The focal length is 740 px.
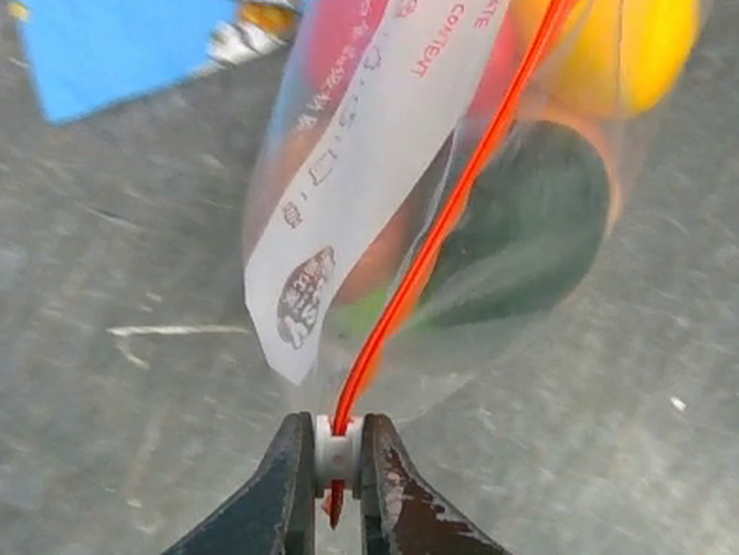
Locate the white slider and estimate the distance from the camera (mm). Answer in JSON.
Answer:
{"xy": [336, 442], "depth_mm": 133}

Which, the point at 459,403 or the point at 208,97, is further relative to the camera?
the point at 208,97

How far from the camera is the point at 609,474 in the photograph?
0.354m

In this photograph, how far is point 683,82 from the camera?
39.1cm

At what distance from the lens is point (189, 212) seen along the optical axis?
38.1 cm

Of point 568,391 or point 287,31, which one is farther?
point 287,31

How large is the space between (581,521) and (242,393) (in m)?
0.177

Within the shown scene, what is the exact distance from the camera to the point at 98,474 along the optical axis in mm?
356

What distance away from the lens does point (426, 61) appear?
0.576ft

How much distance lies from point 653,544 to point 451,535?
30.8 cm

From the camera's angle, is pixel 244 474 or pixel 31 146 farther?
pixel 31 146

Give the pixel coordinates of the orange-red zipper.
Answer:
(491, 146)

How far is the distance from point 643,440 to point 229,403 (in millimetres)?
205

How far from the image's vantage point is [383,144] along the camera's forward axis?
172 mm

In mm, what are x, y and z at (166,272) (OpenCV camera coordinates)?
(-104, -2, 375)

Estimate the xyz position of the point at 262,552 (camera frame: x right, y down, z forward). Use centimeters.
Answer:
(-1.2, 3.0, 7.9)

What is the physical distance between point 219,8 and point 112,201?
11.7cm

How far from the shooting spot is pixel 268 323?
0.564 feet

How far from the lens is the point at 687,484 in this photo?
0.352 m
